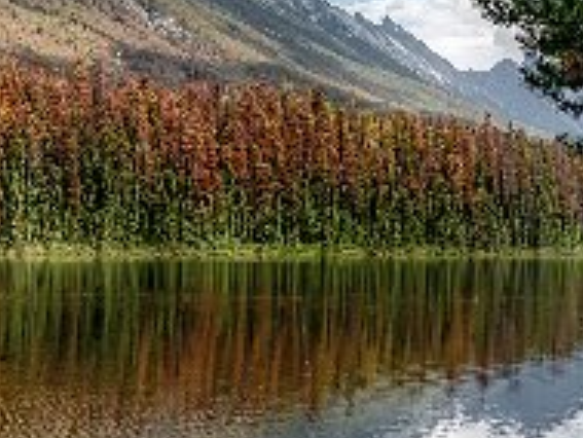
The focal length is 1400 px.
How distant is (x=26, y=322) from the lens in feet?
217

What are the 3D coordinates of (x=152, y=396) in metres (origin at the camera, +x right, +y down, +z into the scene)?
(-4.45, 5.67, 44.59)

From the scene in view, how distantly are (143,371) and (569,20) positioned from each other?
107 ft

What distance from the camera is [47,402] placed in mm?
42082

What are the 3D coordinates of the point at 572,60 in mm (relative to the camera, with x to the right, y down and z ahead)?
(4064, -2308, 20504)

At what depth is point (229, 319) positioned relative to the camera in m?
72.1

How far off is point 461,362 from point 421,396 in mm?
10832

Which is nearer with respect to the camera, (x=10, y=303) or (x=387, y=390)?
(x=387, y=390)

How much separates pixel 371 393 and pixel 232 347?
11796 millimetres

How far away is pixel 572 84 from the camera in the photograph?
68.3ft

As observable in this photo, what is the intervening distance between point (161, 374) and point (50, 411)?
9.48m

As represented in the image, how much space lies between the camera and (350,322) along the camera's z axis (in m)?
74.5

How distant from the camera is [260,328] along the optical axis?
68094mm

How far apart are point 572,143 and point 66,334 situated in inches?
1660

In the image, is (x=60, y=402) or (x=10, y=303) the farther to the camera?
(x=10, y=303)

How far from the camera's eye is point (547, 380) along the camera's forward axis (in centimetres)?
5572

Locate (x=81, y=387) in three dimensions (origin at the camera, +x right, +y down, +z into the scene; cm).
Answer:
(-687, 550, 4549)

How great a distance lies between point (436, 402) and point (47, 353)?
15760 mm

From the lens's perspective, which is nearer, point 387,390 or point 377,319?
point 387,390

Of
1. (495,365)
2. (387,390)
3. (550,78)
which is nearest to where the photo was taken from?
(550,78)

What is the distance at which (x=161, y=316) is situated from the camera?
2832 inches

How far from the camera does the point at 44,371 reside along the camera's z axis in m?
48.8

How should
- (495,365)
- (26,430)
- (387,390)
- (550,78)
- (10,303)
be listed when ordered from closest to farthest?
1. (550,78)
2. (26,430)
3. (387,390)
4. (495,365)
5. (10,303)
